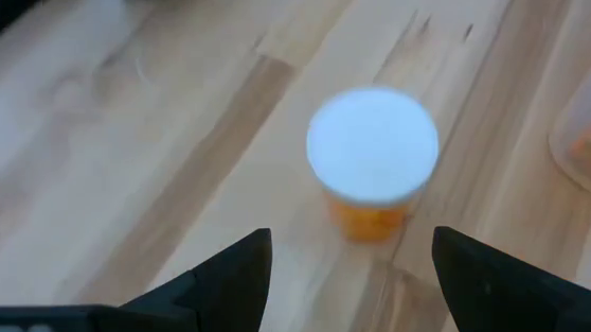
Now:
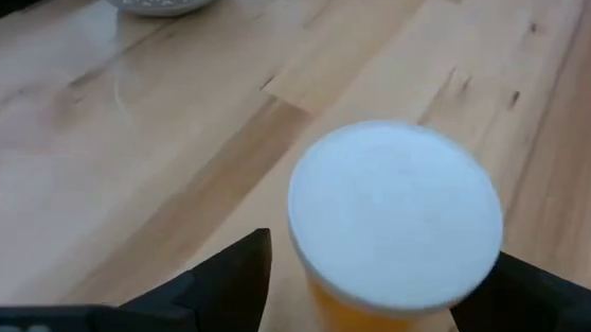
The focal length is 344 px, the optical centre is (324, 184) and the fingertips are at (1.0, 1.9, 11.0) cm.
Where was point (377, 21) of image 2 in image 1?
out of view
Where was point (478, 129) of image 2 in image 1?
[432, 65]
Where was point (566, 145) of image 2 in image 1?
[507, 69]
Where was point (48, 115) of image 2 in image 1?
[89, 95]
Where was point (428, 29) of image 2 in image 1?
out of view
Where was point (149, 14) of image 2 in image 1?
out of view
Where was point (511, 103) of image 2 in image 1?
[464, 36]
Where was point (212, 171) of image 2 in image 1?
[222, 126]
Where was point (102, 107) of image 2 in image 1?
[130, 82]
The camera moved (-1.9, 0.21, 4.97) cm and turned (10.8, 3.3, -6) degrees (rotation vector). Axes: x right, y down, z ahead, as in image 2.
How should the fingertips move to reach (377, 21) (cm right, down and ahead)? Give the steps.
Same point in image 1: out of view, so can't triangulate
Depth by eye: about 23.6 cm
Right of the camera = (x - centre x) * depth / focal length = (377 - 324) * 23.6 / 344 = 3.6 cm
Down from the camera = (y - centre y) * depth / focal length = (21 - 184) * 23.6 / 344 = -11.2 cm
From the fingertips = (right, down, depth) - fingertips = (3.6, -11.2, 23.6) - (1.0, 1.9, 11.0) = (2.6, -13.1, 12.6) cm
Between the fingers? no
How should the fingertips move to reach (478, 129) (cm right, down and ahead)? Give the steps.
Same point in image 1: (432, 65)
Lens distortion: small
Without the rotation = (432, 65) rotated by (-10.8, -3.3, 6) degrees = (414, 145)
Shift in x = 414 - 478 = -64 px
Pixels from centre = 414 - 324 = 90 px
Depth = (focal length * move right - pixels from centre * move ahead) / shift = (344 * (-1.9) - 90 * 4.97) / (-64) = (-653.6 - 447.3) / (-64) = -1100.9 / (-64) = 17.2 cm
Right of the camera = (x - centre x) * depth / focal length = (478 - 324) * 17.2 / 344 = 7.7 cm
Down from the camera = (y - centre y) * depth / focal length = (129 - 184) * 17.2 / 344 = -2.8 cm
From the fingertips = (right, down, depth) - fingertips = (7.7, -2.8, 17.2) - (1.0, 1.9, 11.0) = (6.7, -4.7, 6.2) cm
Between the fingers? no
